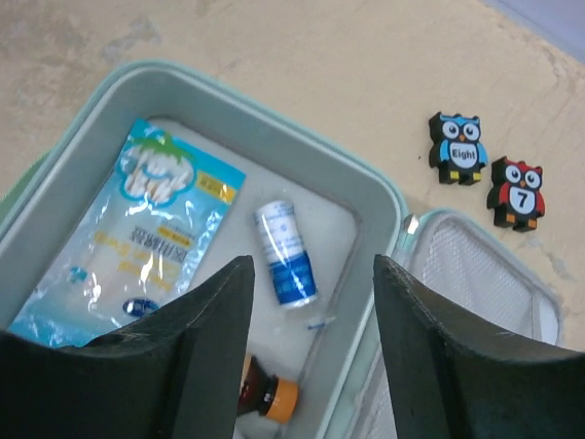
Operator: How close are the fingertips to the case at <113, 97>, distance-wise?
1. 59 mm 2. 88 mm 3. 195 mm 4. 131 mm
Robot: 3
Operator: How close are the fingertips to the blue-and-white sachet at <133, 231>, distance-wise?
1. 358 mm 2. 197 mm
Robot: 2
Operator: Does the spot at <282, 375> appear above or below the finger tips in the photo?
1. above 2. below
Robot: 2
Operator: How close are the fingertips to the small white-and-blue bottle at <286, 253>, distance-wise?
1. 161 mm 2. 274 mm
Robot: 1
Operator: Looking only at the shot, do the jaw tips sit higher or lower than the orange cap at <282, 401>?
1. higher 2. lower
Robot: 1
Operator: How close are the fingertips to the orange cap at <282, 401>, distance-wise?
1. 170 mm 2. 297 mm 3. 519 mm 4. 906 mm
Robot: 1
